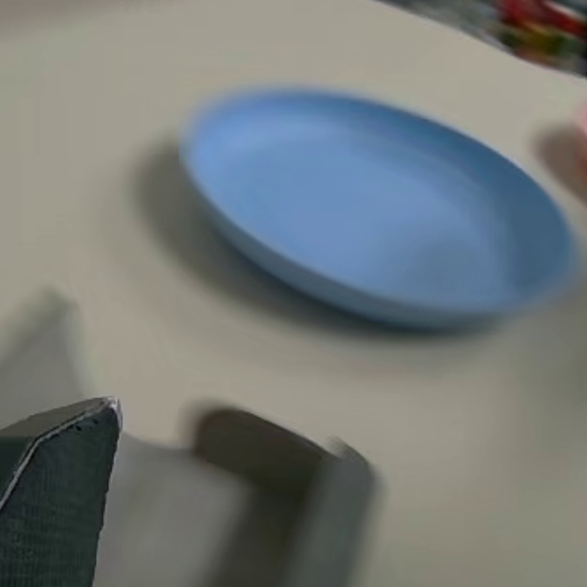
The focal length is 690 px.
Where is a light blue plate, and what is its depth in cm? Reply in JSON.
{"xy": [459, 219], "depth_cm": 35.0}
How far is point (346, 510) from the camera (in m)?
0.197
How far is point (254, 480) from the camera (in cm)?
19.9
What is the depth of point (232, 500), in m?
0.193
